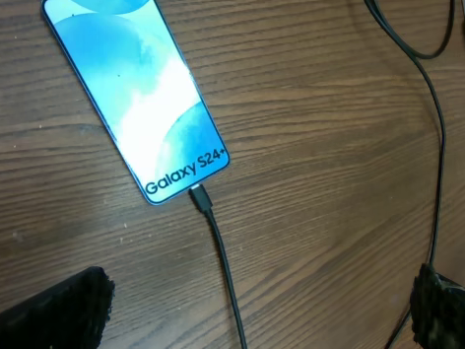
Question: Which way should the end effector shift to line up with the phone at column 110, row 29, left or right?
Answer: left

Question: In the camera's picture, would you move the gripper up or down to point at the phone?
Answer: up

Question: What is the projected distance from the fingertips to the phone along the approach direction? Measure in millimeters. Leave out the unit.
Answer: 178

